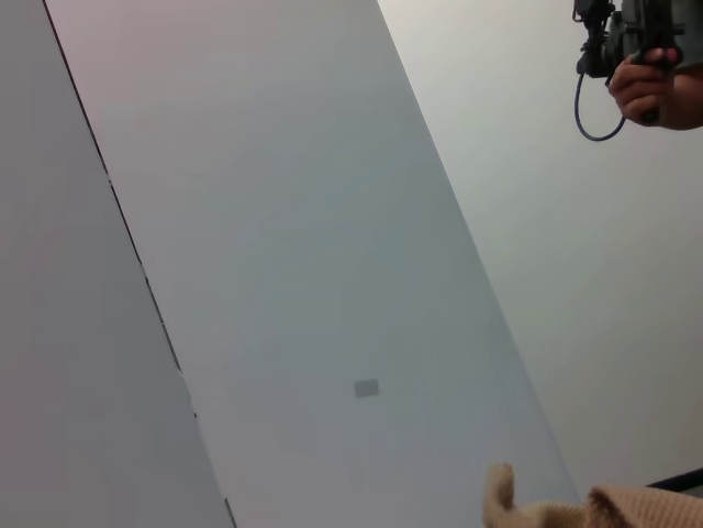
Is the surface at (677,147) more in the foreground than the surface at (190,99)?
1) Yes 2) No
2
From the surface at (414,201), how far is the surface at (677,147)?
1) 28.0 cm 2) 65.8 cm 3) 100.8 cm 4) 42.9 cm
2
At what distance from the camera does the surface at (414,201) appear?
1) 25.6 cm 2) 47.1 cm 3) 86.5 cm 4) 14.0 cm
3
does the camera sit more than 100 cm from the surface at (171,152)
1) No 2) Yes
1
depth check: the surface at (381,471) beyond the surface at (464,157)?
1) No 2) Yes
1
